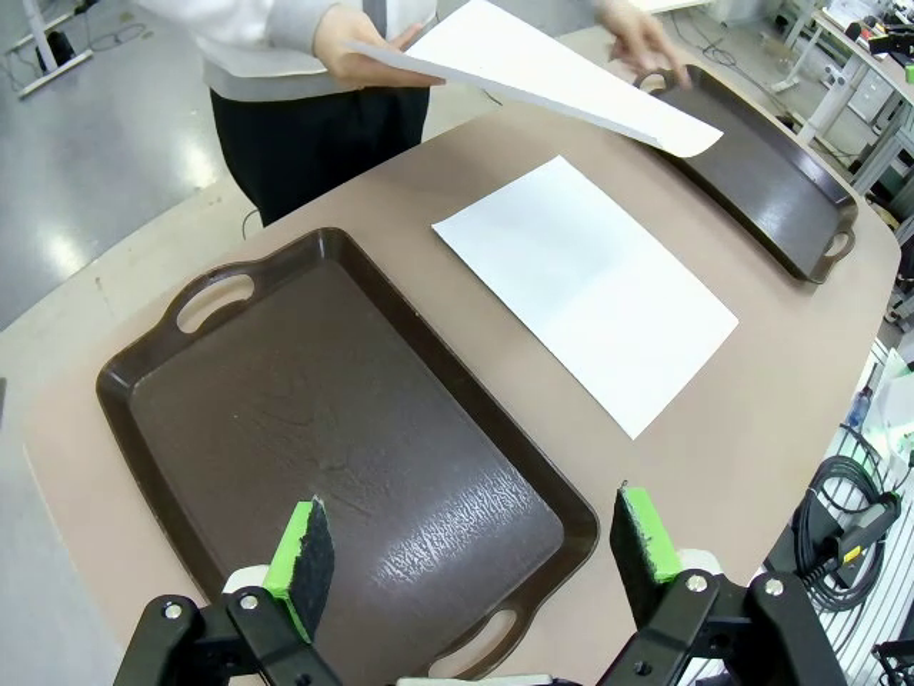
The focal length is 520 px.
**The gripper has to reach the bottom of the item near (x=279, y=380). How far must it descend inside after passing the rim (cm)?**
2.1

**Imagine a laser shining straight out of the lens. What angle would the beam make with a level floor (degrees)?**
63

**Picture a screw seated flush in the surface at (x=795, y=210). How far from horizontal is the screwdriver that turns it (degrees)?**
89

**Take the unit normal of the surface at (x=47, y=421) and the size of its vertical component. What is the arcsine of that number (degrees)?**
90

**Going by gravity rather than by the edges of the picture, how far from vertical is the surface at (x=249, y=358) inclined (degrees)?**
90

